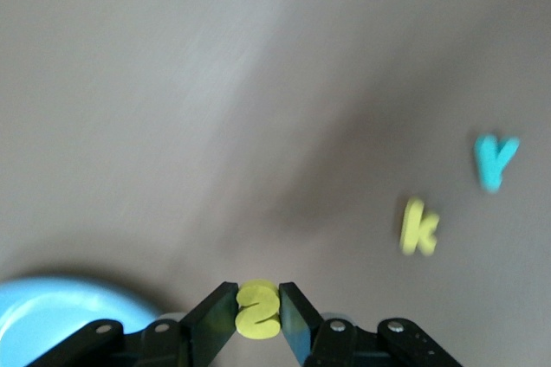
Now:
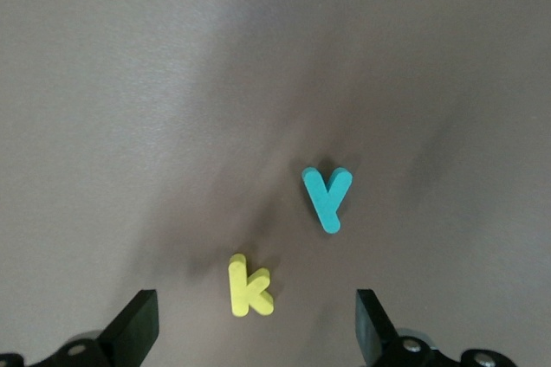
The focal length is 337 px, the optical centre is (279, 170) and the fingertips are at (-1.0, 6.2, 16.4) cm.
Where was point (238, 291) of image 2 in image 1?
[410, 230]
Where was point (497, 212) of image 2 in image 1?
out of view
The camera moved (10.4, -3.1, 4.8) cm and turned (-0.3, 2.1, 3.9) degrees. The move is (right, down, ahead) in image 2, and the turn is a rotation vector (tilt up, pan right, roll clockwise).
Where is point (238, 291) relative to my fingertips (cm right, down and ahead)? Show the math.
In image 1: (410, 230)
Lens distortion: small
Without the rotation = (410, 230) rotated by (0.3, -2.1, -3.9) degrees = (400, 219)
Parallax in x = 400 - 238 = 162 px
Pixels from centre = 400 - 279 = 121 px
Depth = (focal length * move right - pixels from centre * move ahead) / parallax = (337 * 10.4 - 121 * 4.8) / 162 = (3504.8 - 580.8) / 162 = 2924 / 162 = 18.0 cm
Right of the camera = (x - centre x) * depth / focal length = (238 - 279) * 18.0 / 337 = -2.2 cm
Down from the camera = (y - centre y) * depth / focal length = (291 - 170) * 18.0 / 337 = 6.5 cm
Offset = (right, down, depth) - fingertips = (-2.2, 6.5, 18.0) - (-1.0, 6.2, 16.4) = (-1.2, 0.3, 1.6) cm
Between the fingers? no
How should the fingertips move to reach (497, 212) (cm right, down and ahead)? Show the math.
In image 1: out of view, so can't triangulate
Depth by eye ~ 17.7 cm
Right of the camera ~ 11.6 cm
Down from the camera ~ 2.3 cm
Offset = (right, down, depth) - fingertips = (11.6, 2.3, 17.7) - (-1.0, 6.2, 16.4) = (12.6, -3.9, 1.3) cm
Between the fingers? no
